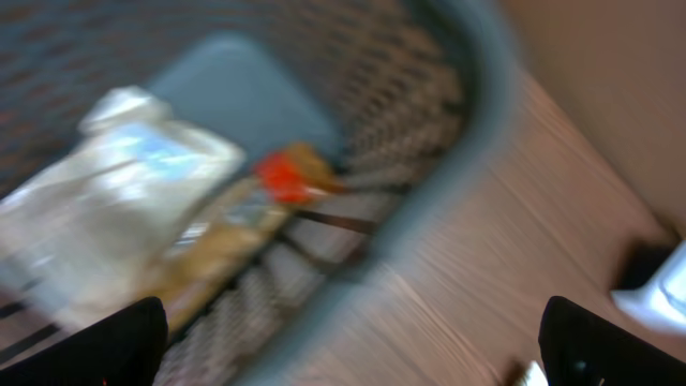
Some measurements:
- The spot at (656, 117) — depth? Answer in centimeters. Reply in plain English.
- The z-distance from the camera to the spot at (656, 117) is 48.1 centimeters.
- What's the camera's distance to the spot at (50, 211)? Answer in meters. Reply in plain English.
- The spot at (50, 211) sits 0.339 meters from the camera.
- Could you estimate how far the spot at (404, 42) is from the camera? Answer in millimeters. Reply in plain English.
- Along the camera's viewing axis, the spot at (404, 42) is 253 millimeters out.
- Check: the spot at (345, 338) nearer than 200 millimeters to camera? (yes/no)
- no
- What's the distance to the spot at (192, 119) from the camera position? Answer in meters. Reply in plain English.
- The depth of the spot at (192, 119) is 0.400 meters.
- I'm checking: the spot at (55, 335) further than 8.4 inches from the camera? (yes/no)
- yes
